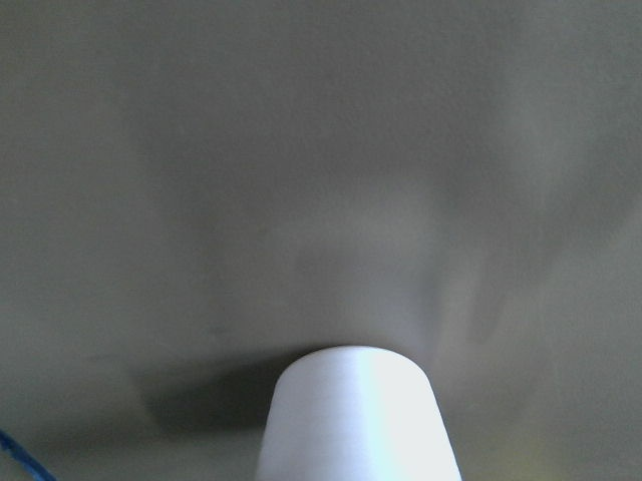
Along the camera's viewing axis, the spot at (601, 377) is 7.0 inches out.
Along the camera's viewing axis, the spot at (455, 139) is 4.1 inches out.
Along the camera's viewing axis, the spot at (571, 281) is 5.4 inches out.
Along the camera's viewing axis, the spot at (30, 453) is 8.8 inches out.
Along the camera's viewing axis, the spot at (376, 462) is 4.9 inches out.
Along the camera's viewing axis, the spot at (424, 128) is 4.1 inches out.
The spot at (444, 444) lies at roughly 5.6 inches from the camera.
